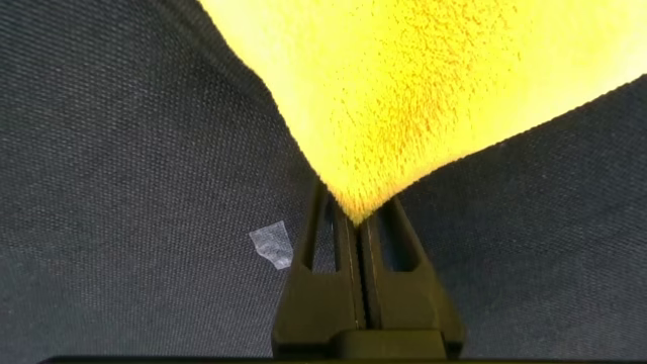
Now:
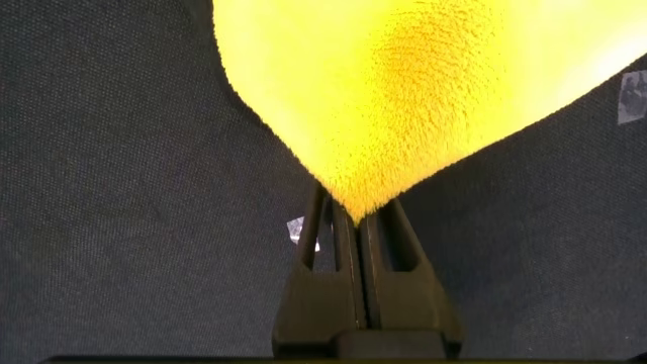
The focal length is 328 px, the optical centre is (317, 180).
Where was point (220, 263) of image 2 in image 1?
[172, 279]
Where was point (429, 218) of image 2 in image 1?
[446, 224]
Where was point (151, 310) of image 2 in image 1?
[101, 328]
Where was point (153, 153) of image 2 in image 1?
[49, 147]
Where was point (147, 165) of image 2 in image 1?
[46, 164]
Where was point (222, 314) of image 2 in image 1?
[187, 332]
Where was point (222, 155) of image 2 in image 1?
[146, 147]
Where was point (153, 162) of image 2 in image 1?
[53, 159]
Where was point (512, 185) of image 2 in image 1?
[573, 177]
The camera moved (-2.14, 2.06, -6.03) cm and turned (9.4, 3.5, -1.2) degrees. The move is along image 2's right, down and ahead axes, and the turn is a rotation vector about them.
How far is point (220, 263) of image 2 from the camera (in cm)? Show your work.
Match in image 1: (172, 279)
Lens distortion: small
Without the rotation = (172, 279) rotated by (-9.4, -3.5, 1.2) degrees = (134, 342)
Disparity in x = 134 − 220 = -86 px
Pixels from centre = 134 − 317 = -183 px
Depth = (focal length × move right − pixels from centre × move ahead) / disparity = (328 × (-2.14) − (-183) × (-6.03)) / (-86) = (-701.92 − 1103.49) / (-86) = -1805.41 / (-86) = 21.0 cm
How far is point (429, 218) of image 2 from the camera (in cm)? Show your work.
Match in image 1: (446, 224)
Lens distortion: small
Without the rotation = (446, 224) rotated by (-9.4, -3.5, 1.2) degrees = (426, 281)
Disparity in y = 281 − 218 = 63 px
Pixels from centre = 281 − 180 = 101 px
Depth = (focal length × move down − pixels from centre × move ahead) / disparity = (328 × 2.06 − 101 × (-6.03)) / 63 = (675.68 − (-609.03)) / 63 = 1284.71 / 63 = 20.4 cm
